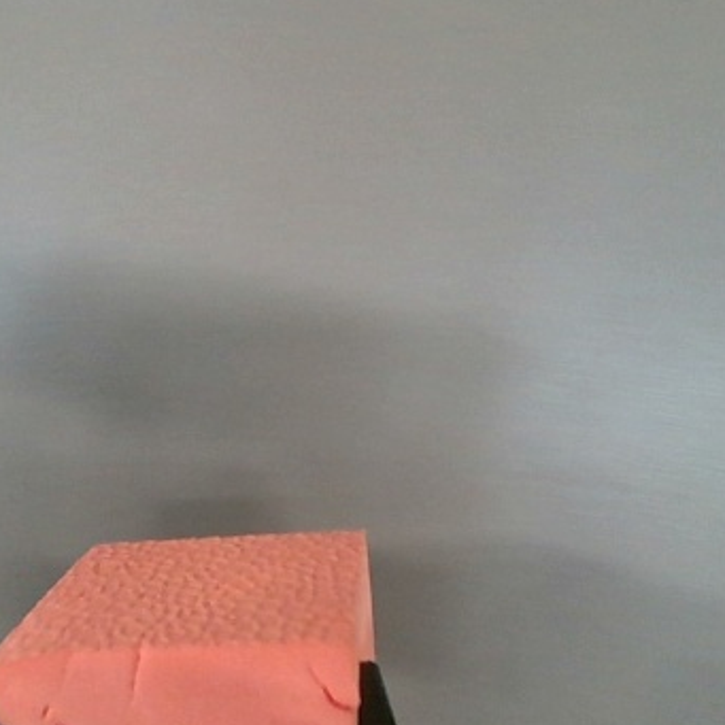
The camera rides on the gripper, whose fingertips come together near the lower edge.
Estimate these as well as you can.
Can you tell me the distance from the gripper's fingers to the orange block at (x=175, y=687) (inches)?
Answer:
1.7 in.
